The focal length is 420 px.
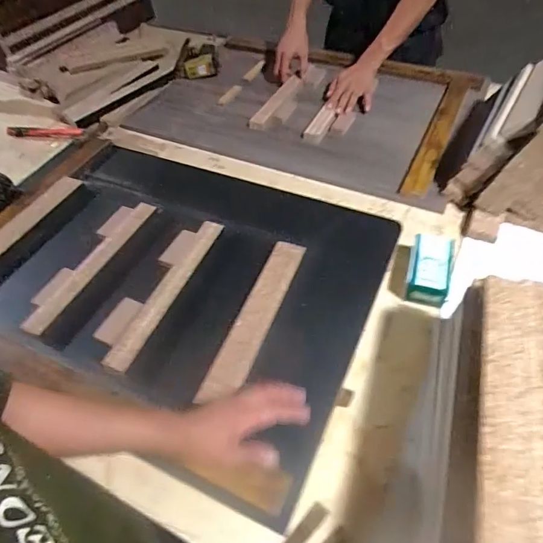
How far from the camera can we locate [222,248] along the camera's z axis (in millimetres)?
743

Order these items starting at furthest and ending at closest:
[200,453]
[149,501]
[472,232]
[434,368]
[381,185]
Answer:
1. [381,185]
2. [472,232]
3. [434,368]
4. [149,501]
5. [200,453]

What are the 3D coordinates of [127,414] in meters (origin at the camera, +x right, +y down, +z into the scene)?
(-0.156, 0.155, 0.454)

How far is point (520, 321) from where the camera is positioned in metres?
0.44

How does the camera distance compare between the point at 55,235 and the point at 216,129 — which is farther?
the point at 216,129

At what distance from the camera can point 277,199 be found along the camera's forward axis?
836 millimetres

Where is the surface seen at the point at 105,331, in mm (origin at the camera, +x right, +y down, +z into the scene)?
(-251, 91, 632)

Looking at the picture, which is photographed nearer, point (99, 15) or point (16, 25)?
point (16, 25)

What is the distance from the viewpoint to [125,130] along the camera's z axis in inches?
40.89

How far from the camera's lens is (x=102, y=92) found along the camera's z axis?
111.6 cm

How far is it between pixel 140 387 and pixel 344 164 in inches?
24.03

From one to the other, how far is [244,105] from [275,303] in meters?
0.64

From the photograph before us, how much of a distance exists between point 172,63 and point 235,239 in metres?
0.74

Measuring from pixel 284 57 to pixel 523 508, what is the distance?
3.495 feet

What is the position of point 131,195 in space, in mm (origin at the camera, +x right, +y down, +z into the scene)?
(-287, -156, 861)

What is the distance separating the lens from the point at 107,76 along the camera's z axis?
3.662 ft

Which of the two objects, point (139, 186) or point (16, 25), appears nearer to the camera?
point (139, 186)

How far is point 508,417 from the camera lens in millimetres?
380

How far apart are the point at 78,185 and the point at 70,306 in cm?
32.4

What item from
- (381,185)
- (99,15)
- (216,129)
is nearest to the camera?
(381,185)

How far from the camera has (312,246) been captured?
2.510ft

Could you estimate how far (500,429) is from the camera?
0.37 metres

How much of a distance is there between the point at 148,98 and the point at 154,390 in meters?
0.84
